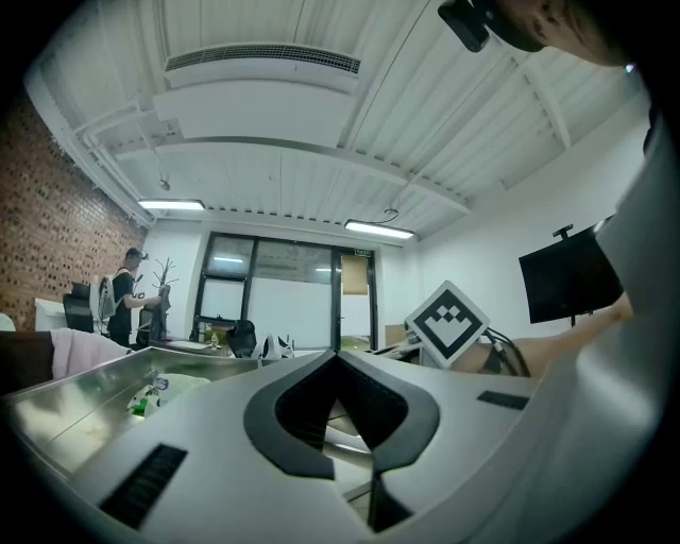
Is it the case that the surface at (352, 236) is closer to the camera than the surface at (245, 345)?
no
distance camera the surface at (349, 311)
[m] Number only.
3.30
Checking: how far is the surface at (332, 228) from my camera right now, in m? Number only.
3.23
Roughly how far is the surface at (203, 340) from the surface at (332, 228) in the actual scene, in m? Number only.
3.35
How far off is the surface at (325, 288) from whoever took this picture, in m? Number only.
3.32
